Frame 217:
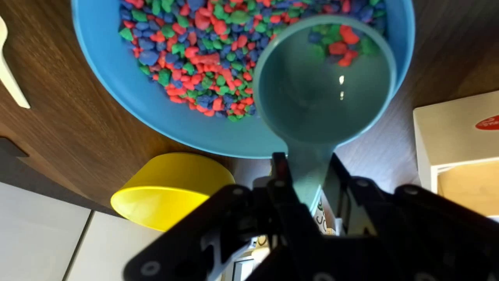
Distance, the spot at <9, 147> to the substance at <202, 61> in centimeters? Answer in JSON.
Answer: {"result_cm": 36.3}
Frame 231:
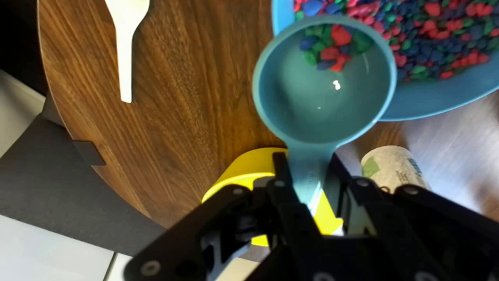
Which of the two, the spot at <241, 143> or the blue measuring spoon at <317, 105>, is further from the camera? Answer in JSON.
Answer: {"result": "spot at <241, 143>"}
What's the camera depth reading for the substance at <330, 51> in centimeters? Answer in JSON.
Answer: {"result_cm": 14.0}
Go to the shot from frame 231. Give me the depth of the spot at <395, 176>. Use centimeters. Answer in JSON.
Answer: {"result_cm": 30.7}
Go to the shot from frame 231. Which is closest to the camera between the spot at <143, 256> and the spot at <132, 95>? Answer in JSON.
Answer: {"result": "spot at <143, 256>"}
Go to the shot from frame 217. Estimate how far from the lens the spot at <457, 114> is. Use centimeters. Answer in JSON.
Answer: {"result_cm": 24.4}
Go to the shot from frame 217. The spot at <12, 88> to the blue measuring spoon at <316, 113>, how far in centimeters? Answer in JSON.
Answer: {"result_cm": 31.0}
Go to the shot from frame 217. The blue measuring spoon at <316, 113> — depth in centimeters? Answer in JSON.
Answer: {"result_cm": 15.3}
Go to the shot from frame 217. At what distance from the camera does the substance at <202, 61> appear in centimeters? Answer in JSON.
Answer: {"result_cm": 21.4}
